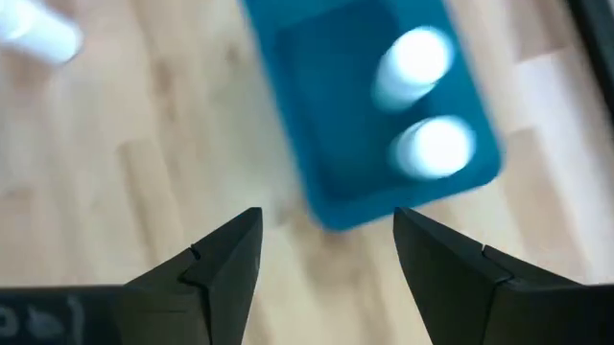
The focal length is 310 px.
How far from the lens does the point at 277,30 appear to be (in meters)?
0.273

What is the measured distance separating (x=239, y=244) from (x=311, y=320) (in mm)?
213

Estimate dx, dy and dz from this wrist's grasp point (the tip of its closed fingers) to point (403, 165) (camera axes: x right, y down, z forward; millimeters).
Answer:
(59, -24, 113)

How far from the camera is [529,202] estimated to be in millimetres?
252

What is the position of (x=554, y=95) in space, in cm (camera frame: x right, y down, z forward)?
(20.4, -6.4, 25.3)

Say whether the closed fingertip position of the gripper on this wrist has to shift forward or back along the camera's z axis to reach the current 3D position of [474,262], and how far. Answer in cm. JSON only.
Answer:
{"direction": "back", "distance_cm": 4.4}

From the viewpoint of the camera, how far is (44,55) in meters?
0.272

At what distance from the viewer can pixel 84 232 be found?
0.923 ft

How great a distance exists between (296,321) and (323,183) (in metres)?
0.119

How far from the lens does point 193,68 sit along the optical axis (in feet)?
0.914

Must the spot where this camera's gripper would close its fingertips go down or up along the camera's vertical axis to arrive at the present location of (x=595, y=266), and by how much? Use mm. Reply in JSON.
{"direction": "down", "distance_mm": 57}

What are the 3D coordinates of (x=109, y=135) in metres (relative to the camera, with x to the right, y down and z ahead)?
(-0.178, -0.034, 0.283)

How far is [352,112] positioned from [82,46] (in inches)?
10.16

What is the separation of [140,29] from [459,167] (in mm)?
292

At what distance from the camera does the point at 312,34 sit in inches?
10.64

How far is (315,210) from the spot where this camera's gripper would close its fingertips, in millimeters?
137

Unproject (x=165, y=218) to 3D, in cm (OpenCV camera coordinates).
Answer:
(-12.4, 4.1, 27.6)

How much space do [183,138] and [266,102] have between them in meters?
0.080

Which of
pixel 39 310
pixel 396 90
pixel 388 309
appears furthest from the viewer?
pixel 388 309

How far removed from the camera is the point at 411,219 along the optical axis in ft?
0.297

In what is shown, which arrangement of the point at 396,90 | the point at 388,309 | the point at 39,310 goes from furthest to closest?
1. the point at 388,309
2. the point at 396,90
3. the point at 39,310

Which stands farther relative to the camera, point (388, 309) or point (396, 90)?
point (388, 309)

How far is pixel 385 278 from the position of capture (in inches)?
10.21

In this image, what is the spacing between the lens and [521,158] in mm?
253

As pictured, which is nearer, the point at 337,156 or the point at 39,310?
the point at 39,310

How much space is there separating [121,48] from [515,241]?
1.254 feet
